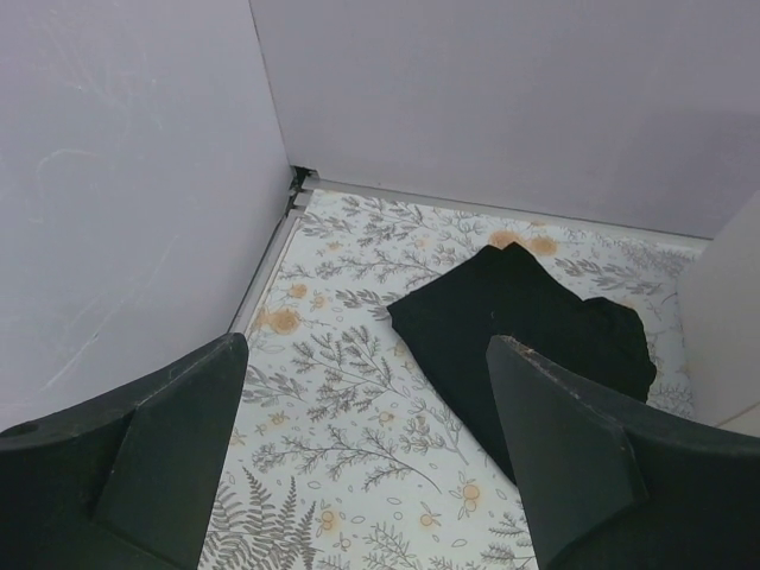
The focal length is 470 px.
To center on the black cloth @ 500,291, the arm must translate right.
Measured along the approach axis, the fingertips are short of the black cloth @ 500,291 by 8.4 in.
